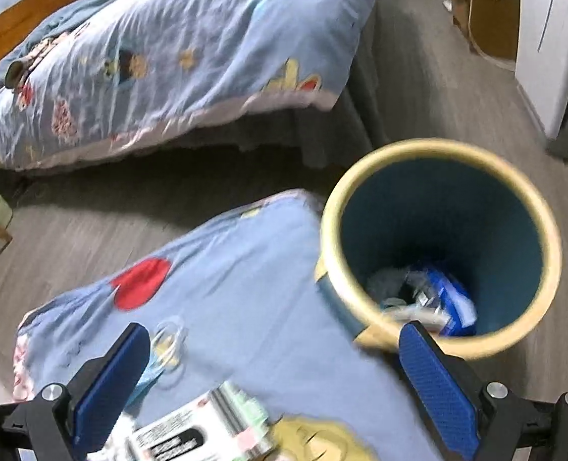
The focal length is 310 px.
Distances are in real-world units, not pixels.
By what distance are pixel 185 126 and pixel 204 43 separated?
0.155 meters

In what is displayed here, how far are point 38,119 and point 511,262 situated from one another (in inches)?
48.36

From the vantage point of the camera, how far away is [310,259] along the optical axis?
322mm

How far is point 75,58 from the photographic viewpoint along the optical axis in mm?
564

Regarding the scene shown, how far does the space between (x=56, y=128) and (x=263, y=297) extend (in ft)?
2.854

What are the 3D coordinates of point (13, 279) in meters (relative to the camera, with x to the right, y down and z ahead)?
(-1.040, 0.178, 0.845)

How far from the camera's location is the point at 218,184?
80.1 cm

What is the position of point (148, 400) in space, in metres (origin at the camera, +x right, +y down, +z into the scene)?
(-0.145, 0.182, 0.274)

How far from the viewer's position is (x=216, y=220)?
1.267 feet

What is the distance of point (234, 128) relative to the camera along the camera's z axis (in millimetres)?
562

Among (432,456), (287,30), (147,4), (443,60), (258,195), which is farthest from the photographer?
(443,60)

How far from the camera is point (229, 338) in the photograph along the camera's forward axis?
296 millimetres

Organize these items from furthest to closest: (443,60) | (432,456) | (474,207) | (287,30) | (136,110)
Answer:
(443,60) → (136,110) → (474,207) → (287,30) → (432,456)

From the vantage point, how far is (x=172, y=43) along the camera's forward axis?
1.502 feet

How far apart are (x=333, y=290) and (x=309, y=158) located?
33.7 centimetres

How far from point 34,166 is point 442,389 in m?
1.383

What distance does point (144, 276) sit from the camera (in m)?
0.359

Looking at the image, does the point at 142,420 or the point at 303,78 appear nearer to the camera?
the point at 142,420

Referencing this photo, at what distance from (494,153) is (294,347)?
72.7 centimetres

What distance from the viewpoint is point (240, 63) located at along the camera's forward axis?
374mm

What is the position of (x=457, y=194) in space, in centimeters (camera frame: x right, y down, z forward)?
(23.3, -4.9, 36.9)

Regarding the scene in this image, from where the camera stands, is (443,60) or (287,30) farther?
(443,60)

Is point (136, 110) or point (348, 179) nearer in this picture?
point (348, 179)
